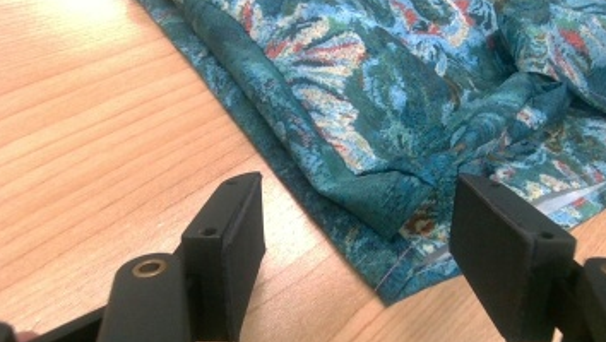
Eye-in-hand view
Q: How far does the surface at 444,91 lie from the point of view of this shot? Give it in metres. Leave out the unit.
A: 0.157
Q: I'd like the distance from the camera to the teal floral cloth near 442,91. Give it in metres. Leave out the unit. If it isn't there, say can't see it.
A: 0.156
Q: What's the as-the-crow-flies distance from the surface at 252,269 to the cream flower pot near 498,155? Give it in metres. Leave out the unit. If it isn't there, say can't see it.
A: can't see it
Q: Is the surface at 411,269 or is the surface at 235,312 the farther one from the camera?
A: surface at 411,269
